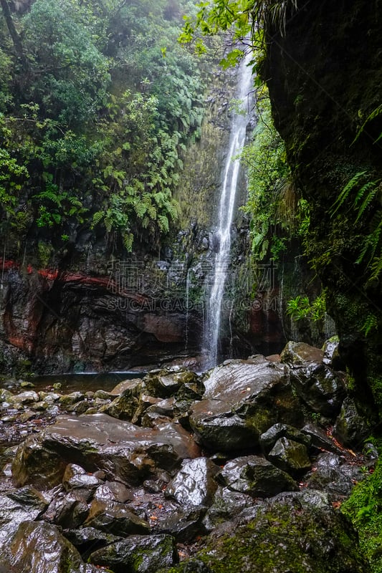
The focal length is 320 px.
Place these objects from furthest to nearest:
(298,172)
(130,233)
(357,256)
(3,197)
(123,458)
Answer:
1. (130,233)
2. (3,197)
3. (123,458)
4. (298,172)
5. (357,256)

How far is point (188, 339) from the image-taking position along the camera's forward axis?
13609 mm

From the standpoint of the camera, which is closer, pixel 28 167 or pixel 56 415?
pixel 56 415

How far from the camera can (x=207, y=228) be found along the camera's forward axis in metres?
14.1

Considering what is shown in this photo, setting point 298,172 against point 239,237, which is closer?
point 298,172

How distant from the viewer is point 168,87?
14.5 m

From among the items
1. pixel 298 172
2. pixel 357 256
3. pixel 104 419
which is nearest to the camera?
pixel 357 256

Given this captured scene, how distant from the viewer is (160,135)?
1410 centimetres

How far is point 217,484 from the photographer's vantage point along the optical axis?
3.47 m

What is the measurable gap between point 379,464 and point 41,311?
11843 mm

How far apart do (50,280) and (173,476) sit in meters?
9.96

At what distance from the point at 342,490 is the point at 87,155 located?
1195 cm

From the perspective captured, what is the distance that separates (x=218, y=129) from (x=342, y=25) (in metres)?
15.5

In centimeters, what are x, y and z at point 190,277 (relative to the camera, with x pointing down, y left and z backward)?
(-38, 3, -1350)

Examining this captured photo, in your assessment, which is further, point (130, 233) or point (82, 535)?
point (130, 233)

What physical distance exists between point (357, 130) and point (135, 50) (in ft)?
52.6

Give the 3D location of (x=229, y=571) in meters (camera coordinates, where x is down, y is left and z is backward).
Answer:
(1.54, -0.21, -1.73)

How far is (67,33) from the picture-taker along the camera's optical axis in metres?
11.2

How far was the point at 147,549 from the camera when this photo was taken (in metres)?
2.27

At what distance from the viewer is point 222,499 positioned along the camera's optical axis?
10.2ft

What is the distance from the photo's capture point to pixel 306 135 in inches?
94.3

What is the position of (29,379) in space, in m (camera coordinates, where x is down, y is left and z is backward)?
(3.08, 5.33, -10.57)

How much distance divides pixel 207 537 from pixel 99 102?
47.1 feet
